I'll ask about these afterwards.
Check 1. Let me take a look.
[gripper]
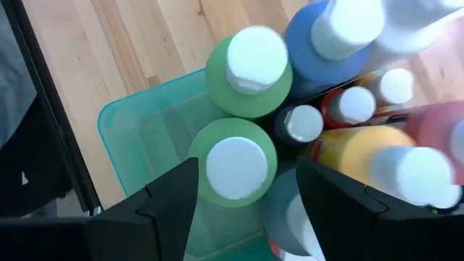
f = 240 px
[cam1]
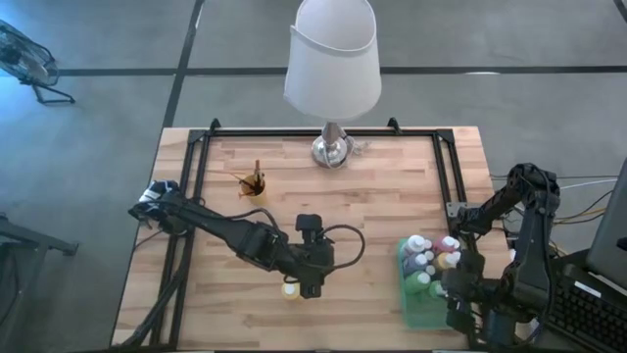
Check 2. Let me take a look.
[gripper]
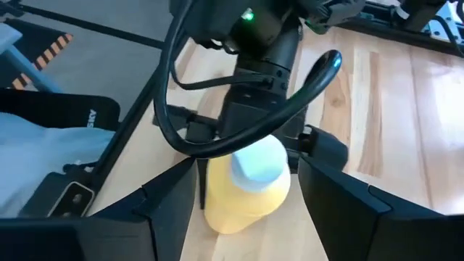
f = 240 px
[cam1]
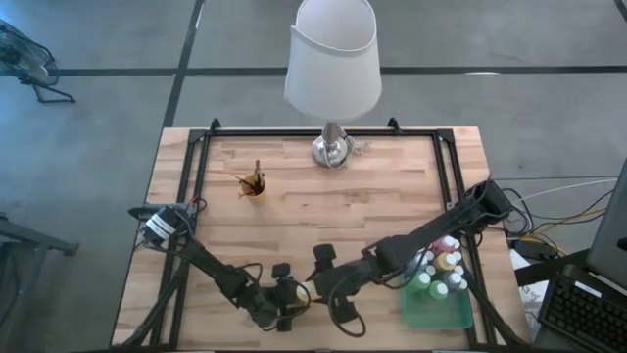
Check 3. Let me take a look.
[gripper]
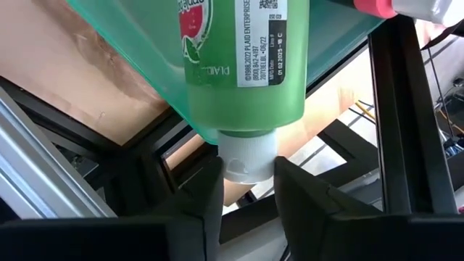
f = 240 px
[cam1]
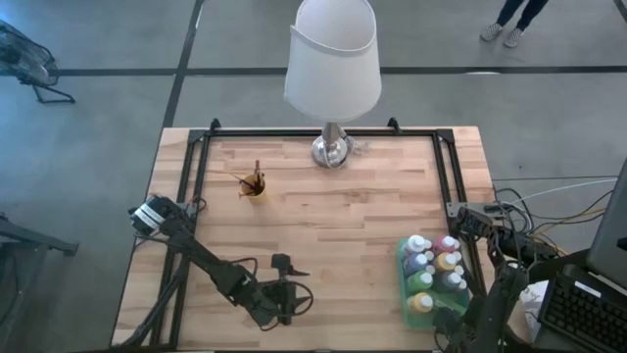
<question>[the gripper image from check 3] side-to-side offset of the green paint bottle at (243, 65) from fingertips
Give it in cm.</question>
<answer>0.6 to the left</answer>
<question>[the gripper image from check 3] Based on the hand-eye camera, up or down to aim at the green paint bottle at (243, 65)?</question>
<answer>up</answer>
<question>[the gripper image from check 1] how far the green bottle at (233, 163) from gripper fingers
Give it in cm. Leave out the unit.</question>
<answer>1.0</answer>
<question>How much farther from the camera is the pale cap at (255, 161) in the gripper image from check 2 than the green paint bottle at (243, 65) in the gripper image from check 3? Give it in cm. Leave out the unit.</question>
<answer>4.3</answer>
